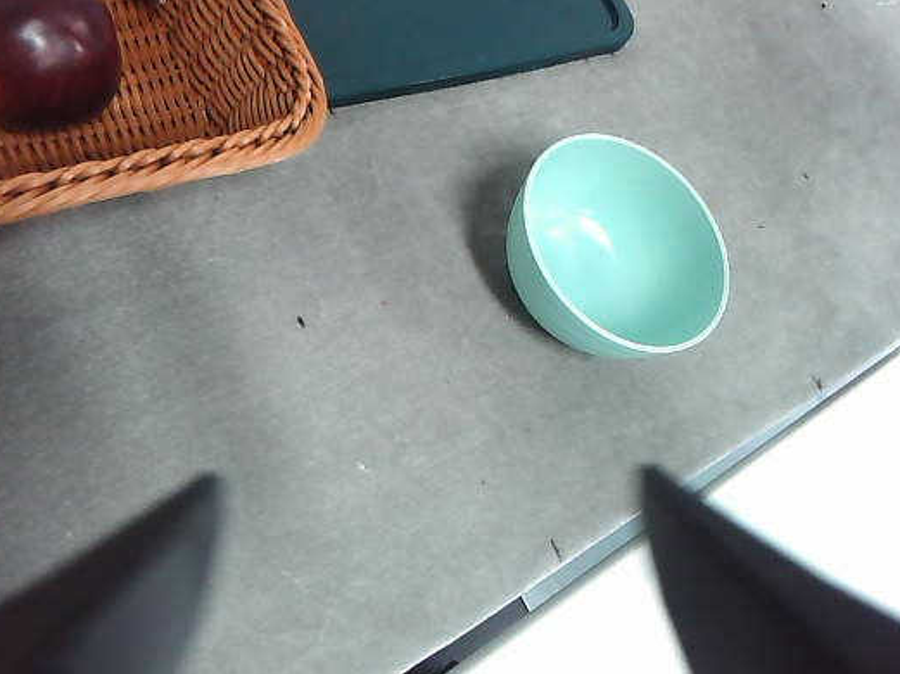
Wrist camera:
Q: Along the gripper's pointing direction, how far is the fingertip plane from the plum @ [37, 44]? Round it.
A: Measured along the approach axis, the fingertips are short of the plum @ [37, 44] by 8 in.
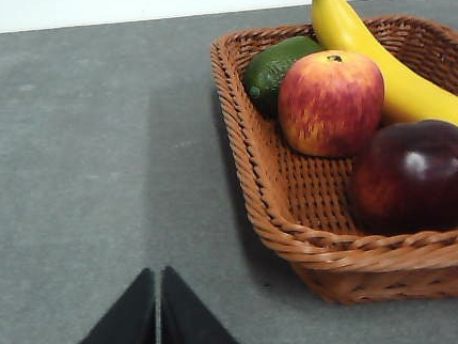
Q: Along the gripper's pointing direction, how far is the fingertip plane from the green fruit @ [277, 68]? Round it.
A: Measured along the approach axis, the fingertips are short of the green fruit @ [277, 68] by 11 in.
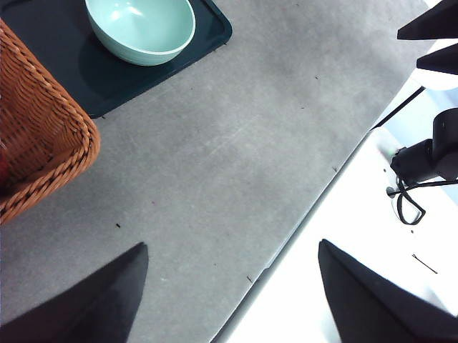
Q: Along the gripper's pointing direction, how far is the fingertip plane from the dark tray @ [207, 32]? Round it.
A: Measured along the approach axis, the fingertips are short of the dark tray @ [207, 32] by 16 in.
